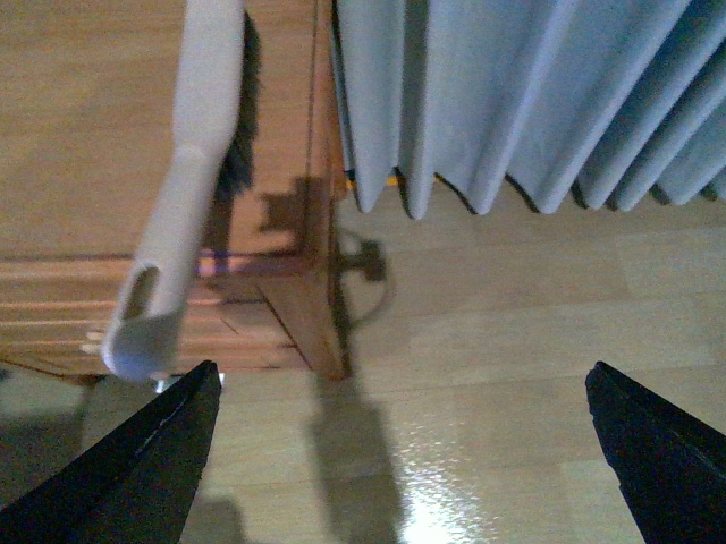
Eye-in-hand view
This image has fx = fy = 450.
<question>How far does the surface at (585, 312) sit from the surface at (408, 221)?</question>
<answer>roughly 37.3 cm</answer>
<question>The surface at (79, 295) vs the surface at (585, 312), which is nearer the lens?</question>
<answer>the surface at (79, 295)</answer>
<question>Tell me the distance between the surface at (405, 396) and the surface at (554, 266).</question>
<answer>roughly 37.8 cm</answer>
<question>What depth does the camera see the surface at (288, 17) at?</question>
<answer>roughly 39.8 cm</answer>
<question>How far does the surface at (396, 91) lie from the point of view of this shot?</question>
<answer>roughly 68.9 cm</answer>
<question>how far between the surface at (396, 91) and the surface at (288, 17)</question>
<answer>roughly 31.8 cm</answer>
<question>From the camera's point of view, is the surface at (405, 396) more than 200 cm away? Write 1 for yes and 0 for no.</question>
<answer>0</answer>
